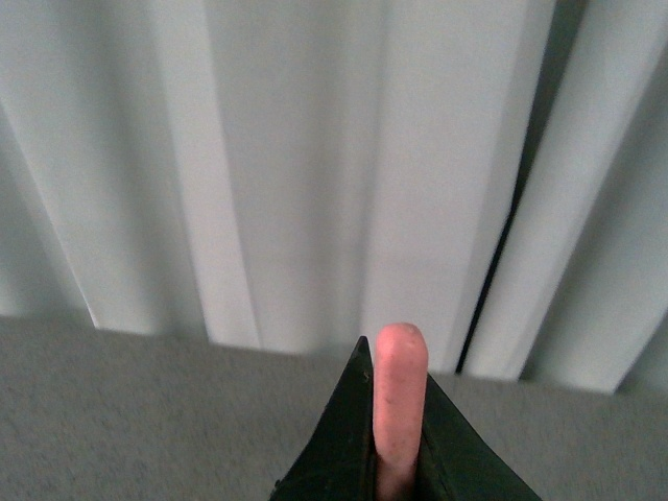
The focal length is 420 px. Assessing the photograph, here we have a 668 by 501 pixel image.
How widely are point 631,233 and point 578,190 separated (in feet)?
0.33

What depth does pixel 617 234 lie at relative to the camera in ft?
1.29

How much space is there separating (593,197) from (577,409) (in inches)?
10.17

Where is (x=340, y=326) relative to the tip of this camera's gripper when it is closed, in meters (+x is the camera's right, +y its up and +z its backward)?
(-0.001, -0.060, -0.389)

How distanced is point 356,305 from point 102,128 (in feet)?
1.02

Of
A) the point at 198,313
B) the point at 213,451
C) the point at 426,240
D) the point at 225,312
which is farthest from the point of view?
the point at 198,313

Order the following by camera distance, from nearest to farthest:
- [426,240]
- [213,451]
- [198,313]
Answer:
[426,240] → [213,451] → [198,313]

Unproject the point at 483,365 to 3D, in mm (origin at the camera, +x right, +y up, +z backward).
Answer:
(172, -127, -478)

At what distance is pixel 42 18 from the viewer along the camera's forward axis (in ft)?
1.08

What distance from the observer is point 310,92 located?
33.4cm

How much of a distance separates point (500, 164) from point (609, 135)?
0.261 ft

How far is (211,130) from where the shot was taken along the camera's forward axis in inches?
13.87

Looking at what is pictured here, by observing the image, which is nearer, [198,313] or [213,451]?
[213,451]

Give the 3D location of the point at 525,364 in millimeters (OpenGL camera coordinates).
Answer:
(222, -127, -482)

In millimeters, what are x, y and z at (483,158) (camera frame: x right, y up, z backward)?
(117, 76, -324)

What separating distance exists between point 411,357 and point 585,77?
1.093 ft

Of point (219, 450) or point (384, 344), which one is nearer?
point (384, 344)

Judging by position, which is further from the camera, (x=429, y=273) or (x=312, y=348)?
(x=312, y=348)

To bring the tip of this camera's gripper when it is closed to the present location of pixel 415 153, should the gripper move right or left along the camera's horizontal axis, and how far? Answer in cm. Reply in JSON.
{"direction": "right", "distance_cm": 5.8}

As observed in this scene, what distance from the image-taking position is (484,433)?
1.422 feet

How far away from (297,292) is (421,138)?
0.691ft

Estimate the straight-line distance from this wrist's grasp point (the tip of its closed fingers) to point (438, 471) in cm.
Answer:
4.1

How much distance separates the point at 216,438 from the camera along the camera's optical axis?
0.42 meters

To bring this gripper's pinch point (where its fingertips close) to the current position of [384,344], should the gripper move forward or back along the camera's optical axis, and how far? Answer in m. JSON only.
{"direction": "back", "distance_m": 0.035}

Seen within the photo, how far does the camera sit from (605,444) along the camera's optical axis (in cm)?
42.7

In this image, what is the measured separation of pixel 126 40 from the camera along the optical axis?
1.148 ft

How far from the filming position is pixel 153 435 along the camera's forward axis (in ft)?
1.39
